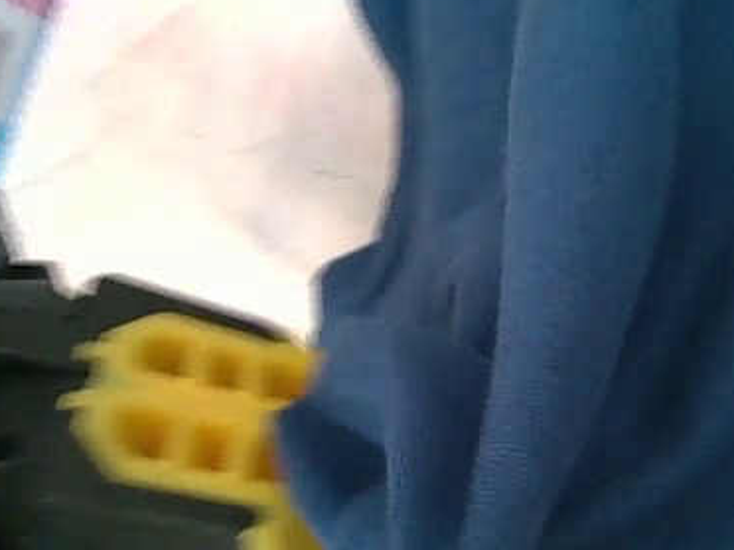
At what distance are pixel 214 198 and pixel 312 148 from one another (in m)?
0.07

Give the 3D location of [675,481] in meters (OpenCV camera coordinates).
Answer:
(0.055, 0.037, 0.131)

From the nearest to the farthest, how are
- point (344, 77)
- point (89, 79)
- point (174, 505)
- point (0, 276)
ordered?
point (174, 505), point (0, 276), point (344, 77), point (89, 79)

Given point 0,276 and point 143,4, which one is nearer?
point 0,276

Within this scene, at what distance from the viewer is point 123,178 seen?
1.531ft

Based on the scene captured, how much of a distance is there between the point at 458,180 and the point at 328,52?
0.15m

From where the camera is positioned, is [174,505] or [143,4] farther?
[143,4]

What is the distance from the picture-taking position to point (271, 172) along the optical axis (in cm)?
36.9

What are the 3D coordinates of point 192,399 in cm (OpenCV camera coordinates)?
(-3.2, 2.3, 14.6)

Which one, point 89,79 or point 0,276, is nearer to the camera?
point 0,276

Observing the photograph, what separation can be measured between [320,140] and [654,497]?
0.25 meters

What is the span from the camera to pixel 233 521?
0.13 metres

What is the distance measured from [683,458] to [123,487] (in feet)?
0.32

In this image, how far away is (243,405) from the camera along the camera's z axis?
14.9 cm

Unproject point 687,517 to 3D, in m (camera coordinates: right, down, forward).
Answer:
(0.057, 0.043, 0.131)

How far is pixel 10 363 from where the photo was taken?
143 mm

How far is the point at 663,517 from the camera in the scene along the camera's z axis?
129mm

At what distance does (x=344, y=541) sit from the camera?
117 mm

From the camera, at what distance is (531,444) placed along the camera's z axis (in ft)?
0.29

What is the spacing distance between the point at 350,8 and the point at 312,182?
0.08m

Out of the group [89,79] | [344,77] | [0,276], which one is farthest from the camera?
[89,79]

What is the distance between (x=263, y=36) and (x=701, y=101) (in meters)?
0.27

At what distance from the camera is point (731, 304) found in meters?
0.15
